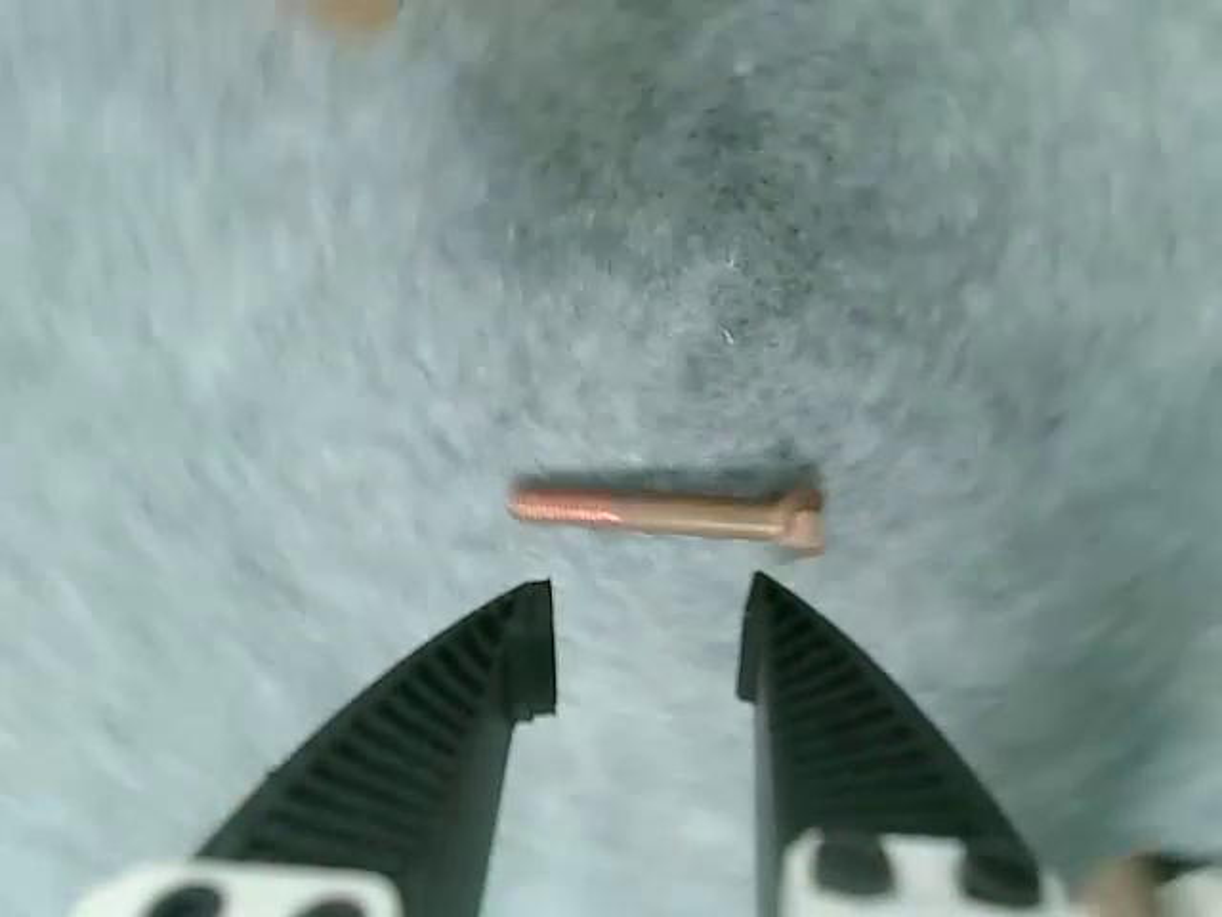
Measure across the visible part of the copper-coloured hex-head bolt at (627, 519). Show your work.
Real span ~ 7.5 cm
Opposite edges: (518, 519), (821, 521)
Span in pixels = sqrt((821 - 518)**2 + (521 - 519)**2) = 303 px
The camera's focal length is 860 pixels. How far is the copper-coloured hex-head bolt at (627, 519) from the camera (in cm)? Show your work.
Distance from the camera = focal length * real span / span in pixels = 860 * 7.5 / 303 = 21.3 cm
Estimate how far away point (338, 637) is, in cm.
23.4
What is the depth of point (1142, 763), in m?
0.21
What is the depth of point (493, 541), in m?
0.22
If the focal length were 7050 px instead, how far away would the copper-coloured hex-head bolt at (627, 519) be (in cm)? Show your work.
Distance from the camera = focal length * real span / span in pixels = 7050 * 7.5 / 303 = 174.5 cm
